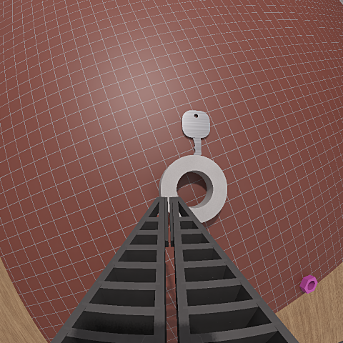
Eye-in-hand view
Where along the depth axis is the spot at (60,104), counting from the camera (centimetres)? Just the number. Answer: 19.8
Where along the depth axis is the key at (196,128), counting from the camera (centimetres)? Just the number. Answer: 21.1
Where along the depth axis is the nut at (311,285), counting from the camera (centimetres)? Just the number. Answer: 21.6
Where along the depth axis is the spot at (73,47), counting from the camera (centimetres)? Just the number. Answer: 20.4
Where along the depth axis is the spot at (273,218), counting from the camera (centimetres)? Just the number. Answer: 21.9
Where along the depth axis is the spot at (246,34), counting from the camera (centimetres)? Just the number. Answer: 23.5
